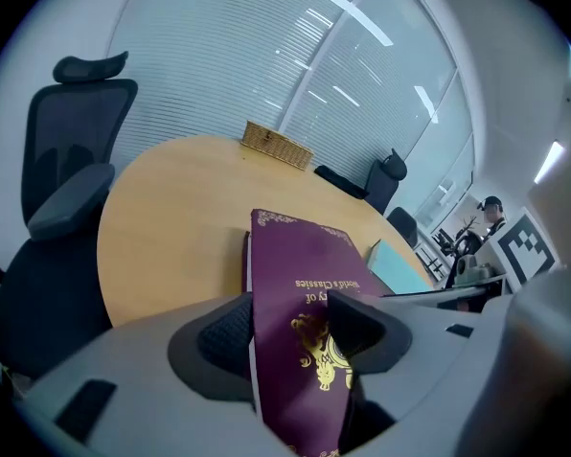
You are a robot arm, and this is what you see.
At what distance from the camera does pixel (356, 130) appear, in centimeters? A rough figure will do. Just the number. 75
Who is nearer to the camera, pixel (353, 147) or pixel (197, 258)? pixel (197, 258)
Of the two, pixel (347, 93) and pixel (171, 280), which is closest to the camera? pixel (171, 280)
What's the depth to pixel (360, 111), in centimeters? A rough figure will do. Just the number. 66
For this image, is pixel (396, 159) less than 200 cm away from the camera? Answer yes or no. yes
